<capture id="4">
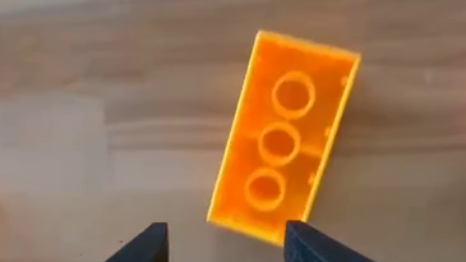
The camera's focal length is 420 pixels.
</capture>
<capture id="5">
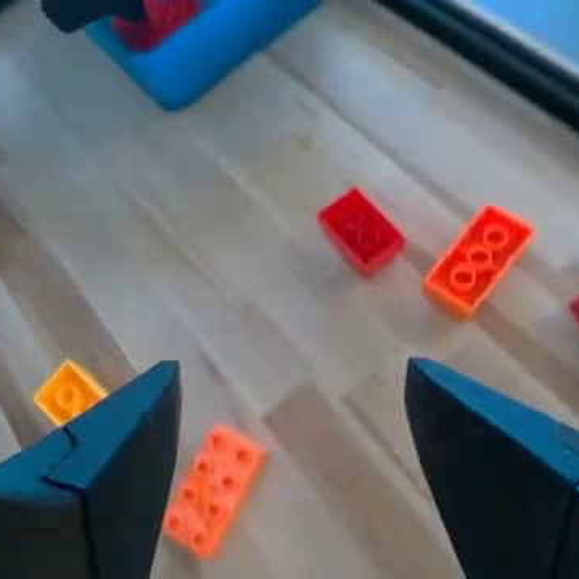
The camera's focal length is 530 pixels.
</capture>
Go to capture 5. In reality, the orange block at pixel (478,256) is 3.2 centimetres wide.
